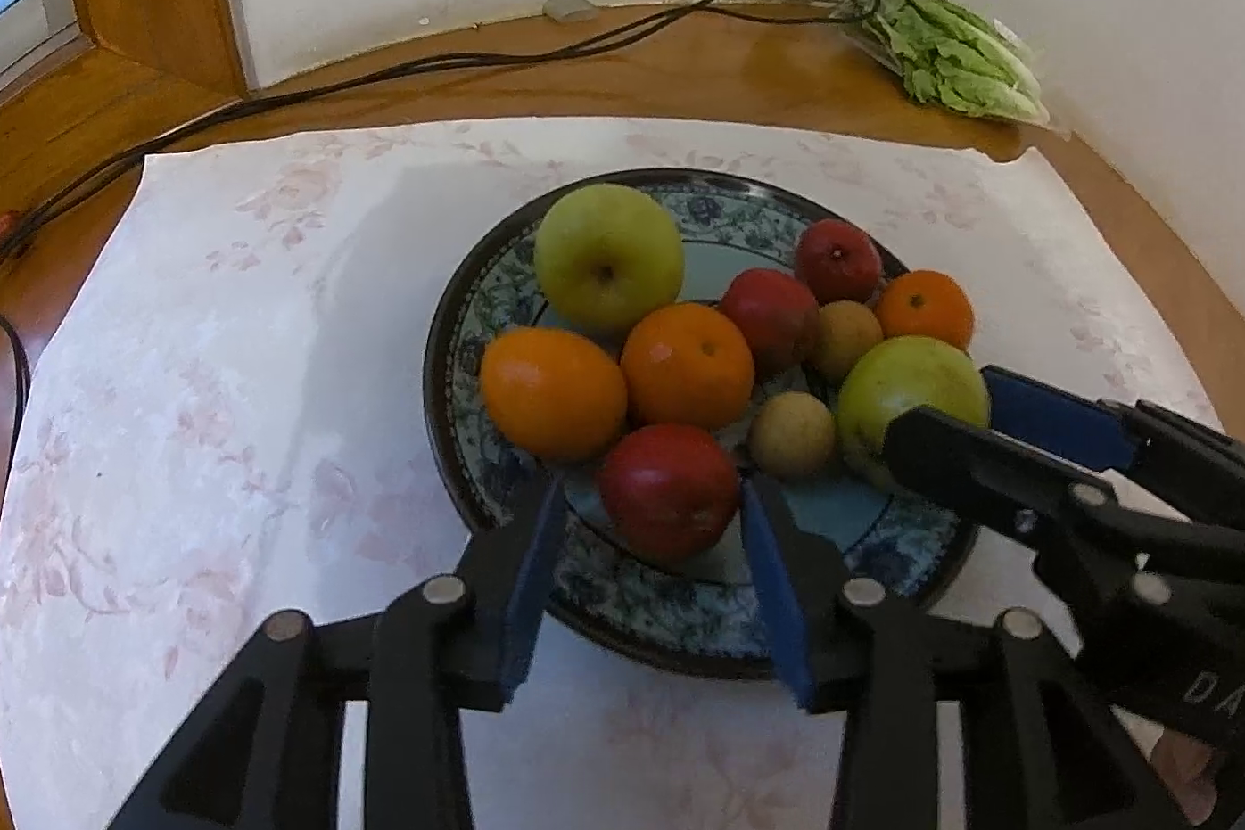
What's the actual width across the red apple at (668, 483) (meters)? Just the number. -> 0.028
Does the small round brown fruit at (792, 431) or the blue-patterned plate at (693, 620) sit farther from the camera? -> small round brown fruit
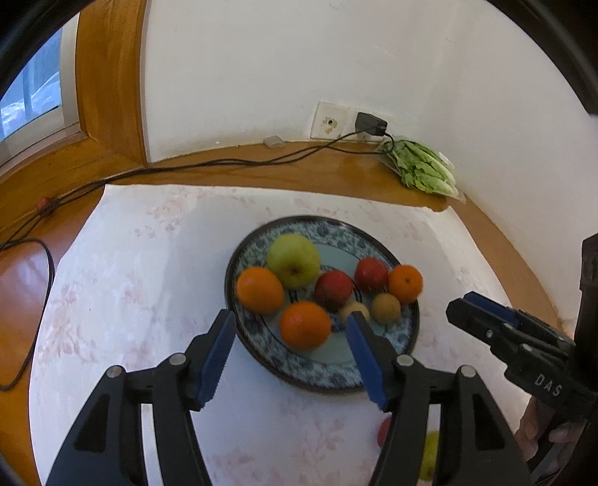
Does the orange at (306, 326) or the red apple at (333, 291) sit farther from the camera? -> red apple
